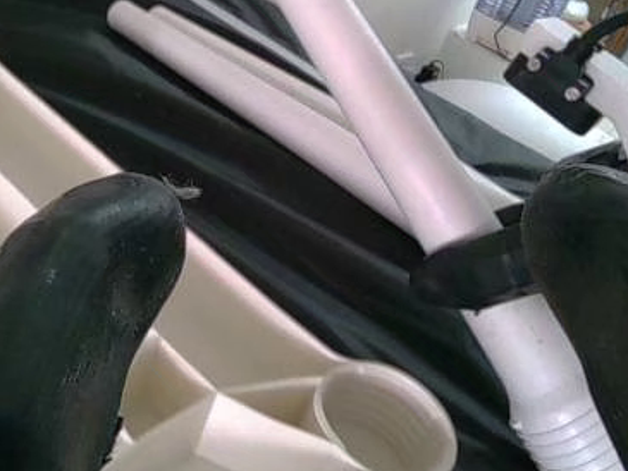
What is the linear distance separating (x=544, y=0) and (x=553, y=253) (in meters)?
1.438

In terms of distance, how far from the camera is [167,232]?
0.303ft

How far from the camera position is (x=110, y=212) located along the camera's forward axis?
0.263ft

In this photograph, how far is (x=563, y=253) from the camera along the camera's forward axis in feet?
0.306

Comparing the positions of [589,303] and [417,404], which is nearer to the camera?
[589,303]

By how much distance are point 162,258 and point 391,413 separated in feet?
0.670

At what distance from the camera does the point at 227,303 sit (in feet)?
0.875

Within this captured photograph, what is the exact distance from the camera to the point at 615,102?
0.787 ft

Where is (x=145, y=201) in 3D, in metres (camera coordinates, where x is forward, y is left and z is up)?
(0.088, 0.021, 0.004)

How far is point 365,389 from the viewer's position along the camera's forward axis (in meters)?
0.274

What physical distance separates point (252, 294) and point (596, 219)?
0.196 metres

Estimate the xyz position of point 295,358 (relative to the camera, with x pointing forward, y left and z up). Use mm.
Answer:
(262, 7, -45)

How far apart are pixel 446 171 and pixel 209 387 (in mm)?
120

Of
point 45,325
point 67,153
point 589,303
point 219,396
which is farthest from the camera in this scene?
point 67,153

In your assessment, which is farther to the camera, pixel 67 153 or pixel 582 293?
pixel 67 153

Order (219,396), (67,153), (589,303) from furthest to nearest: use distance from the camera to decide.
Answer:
(67,153), (219,396), (589,303)

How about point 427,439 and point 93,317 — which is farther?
point 427,439

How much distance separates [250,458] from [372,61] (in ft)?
0.525

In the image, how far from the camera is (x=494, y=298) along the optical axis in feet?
0.830

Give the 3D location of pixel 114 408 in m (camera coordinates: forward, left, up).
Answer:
(0.080, 0.023, -0.019)

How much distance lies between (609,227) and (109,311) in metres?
0.058

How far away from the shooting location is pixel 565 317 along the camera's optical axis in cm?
9.4

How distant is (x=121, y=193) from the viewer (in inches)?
3.38
